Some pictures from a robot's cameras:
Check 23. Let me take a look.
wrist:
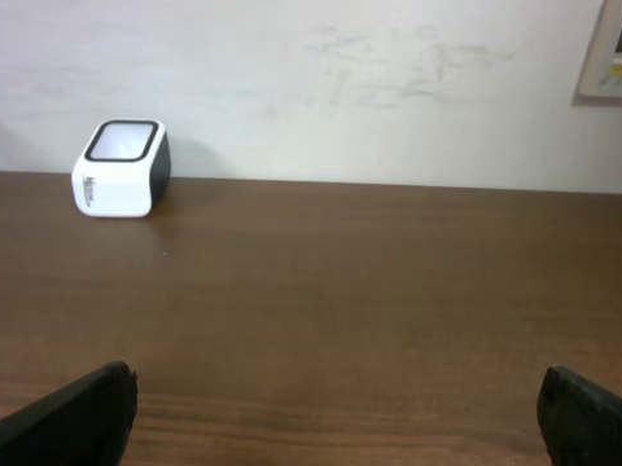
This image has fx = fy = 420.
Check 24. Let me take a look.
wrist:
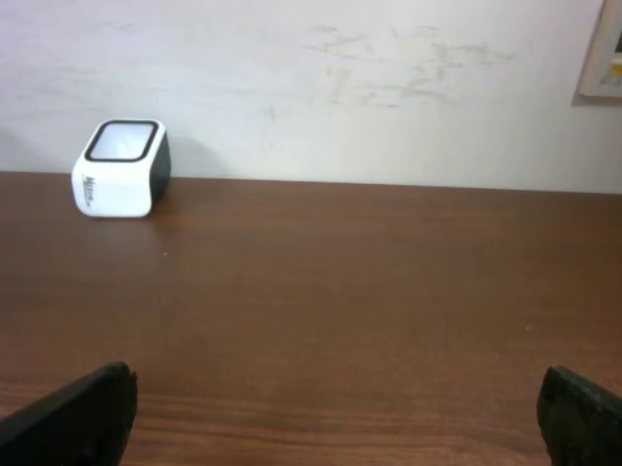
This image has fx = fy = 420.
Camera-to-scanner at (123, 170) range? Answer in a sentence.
The camera sees the scanner at (123, 170) at a depth of 506 mm.
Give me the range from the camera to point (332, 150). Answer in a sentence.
From the viewpoint of this photo, point (332, 150) is 619 mm away.
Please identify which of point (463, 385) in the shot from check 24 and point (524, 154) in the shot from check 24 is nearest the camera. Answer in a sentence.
Between point (463, 385) in the shot from check 24 and point (524, 154) in the shot from check 24, the lens is nearest to point (463, 385) in the shot from check 24.
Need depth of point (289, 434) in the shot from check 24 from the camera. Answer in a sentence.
From where the picture was taken, point (289, 434) in the shot from check 24 is about 273 mm away.
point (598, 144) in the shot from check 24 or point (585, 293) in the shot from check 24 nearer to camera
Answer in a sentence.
Checking point (598, 144) in the shot from check 24 against point (585, 293) in the shot from check 24, the one with less depth is point (585, 293) in the shot from check 24.
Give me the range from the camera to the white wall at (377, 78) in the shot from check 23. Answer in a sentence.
The camera is separated from the white wall at (377, 78) in the shot from check 23 by 562 mm.
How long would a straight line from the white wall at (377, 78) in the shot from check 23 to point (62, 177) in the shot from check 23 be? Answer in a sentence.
Point (62, 177) in the shot from check 23 lies at a distance from the white wall at (377, 78) in the shot from check 23 of about 480 mm.
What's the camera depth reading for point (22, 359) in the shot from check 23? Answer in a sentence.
The distance between the lens and point (22, 359) in the shot from check 23 is 331 mm.
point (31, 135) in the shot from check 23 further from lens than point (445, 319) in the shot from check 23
yes
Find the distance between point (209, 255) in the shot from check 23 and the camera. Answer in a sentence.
Looking through the camera, point (209, 255) in the shot from check 23 is about 459 mm away.
